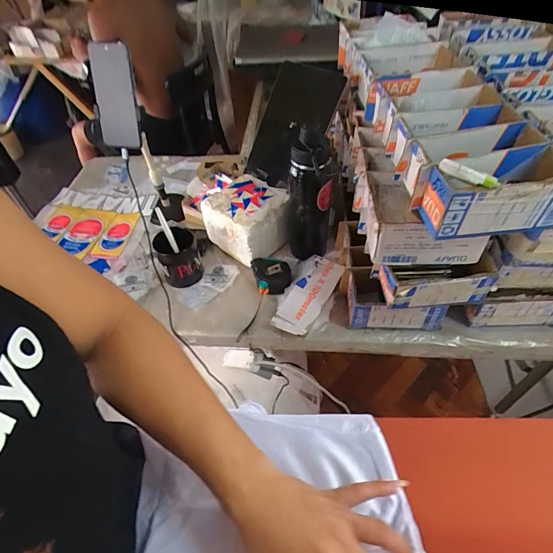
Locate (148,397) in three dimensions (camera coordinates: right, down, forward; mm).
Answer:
(-117, 111, 333)

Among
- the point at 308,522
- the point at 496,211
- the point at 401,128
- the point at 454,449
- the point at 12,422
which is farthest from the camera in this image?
the point at 401,128

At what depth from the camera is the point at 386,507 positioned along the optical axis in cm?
35.8

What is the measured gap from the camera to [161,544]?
0.35m

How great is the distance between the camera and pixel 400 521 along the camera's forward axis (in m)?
0.35

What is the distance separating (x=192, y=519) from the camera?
36.5 cm

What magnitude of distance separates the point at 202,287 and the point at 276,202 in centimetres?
22.9

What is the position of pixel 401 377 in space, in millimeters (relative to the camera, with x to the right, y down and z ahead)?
(509, 409, 1482)

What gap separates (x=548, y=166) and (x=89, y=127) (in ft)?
6.40

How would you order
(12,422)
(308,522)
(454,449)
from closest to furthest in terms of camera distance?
1. (12,422)
2. (308,522)
3. (454,449)

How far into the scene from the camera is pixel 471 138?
19.03 inches

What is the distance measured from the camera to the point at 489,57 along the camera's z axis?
0.62 m

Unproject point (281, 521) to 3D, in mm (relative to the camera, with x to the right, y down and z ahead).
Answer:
(4, 201, 298)

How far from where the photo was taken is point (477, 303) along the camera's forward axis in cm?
58.7

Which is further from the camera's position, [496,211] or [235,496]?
[496,211]

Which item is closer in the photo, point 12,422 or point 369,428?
point 12,422

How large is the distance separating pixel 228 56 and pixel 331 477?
2462mm

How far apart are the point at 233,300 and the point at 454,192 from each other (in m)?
0.46

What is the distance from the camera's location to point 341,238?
0.80 metres

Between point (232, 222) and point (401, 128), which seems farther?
point (232, 222)

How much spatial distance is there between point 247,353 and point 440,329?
0.37 m

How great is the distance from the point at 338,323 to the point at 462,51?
0.55m

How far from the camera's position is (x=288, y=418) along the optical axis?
427mm
